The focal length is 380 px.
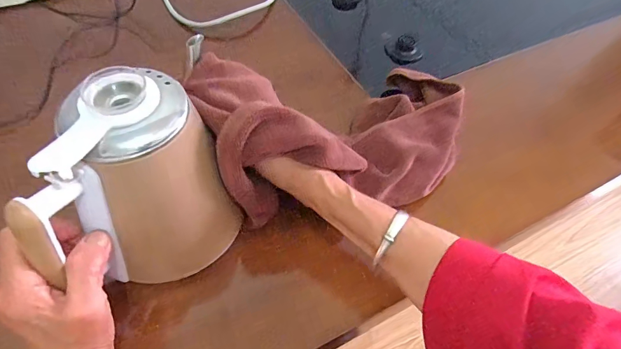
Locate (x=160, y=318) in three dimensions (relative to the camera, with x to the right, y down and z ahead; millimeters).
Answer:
(-144, 138, 367)

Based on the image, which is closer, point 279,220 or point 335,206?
point 335,206

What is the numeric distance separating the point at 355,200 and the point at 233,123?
11.1cm

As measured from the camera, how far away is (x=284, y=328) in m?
0.407

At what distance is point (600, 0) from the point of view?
0.988 metres

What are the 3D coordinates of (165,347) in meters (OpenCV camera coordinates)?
(-0.138, 0.163, 0.361)

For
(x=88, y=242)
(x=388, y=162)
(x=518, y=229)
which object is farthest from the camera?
(x=518, y=229)

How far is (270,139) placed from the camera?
0.950 ft

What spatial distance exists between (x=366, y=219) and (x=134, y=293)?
0.759 feet

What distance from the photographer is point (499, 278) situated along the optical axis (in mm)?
252

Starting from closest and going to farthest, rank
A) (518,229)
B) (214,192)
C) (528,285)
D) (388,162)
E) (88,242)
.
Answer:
(528,285) < (88,242) < (214,192) < (388,162) < (518,229)

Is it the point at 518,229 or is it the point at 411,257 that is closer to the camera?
the point at 411,257

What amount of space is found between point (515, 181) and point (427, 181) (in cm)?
95.8

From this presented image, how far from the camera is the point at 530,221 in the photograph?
1.207 m

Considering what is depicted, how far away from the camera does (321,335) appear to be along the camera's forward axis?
40.8cm

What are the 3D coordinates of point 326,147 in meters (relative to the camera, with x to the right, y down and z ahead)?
(0.013, -0.021, 0.299)

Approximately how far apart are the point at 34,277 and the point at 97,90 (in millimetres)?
128

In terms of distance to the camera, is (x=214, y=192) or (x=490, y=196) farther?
(x=490, y=196)

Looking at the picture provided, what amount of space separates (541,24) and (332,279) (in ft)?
3.551

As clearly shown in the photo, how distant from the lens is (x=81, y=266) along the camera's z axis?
25.1 centimetres

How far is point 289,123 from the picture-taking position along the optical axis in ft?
0.953

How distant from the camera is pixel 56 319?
24.5cm

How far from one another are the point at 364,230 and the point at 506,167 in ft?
3.541
